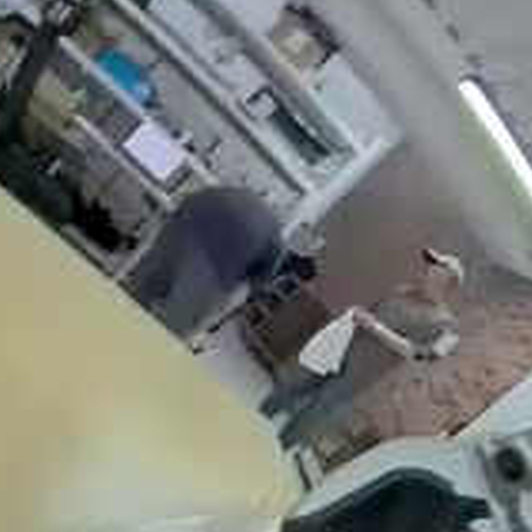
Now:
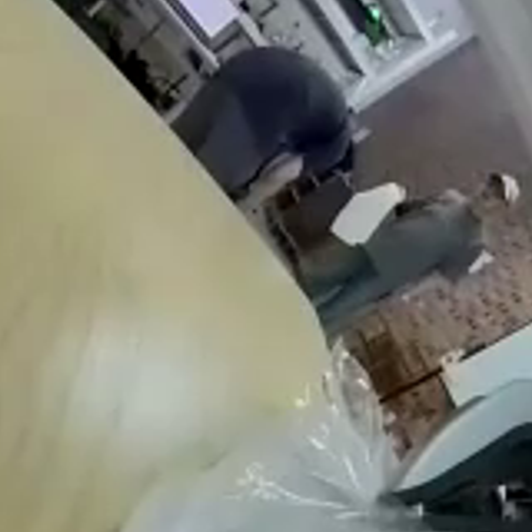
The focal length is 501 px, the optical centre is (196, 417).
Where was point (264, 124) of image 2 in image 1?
[220, 255]
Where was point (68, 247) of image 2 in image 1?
[33, 410]
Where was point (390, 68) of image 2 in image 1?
[330, 182]
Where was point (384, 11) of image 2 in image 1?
[317, 130]
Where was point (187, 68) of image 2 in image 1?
[146, 210]
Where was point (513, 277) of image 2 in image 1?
[482, 352]
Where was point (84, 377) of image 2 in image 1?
[50, 507]
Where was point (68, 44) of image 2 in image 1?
[25, 230]
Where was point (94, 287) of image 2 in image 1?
[56, 439]
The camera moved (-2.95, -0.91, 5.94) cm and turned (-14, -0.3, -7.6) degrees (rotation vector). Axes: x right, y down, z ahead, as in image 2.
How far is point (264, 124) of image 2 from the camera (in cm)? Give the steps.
Same point in image 1: (220, 255)
Lens distortion: too large to triangulate
Depth ≈ 153.7 cm
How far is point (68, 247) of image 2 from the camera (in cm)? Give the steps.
Same point in image 1: (33, 410)
Lens distortion: too large to triangulate
Depth ≈ 20.3 cm
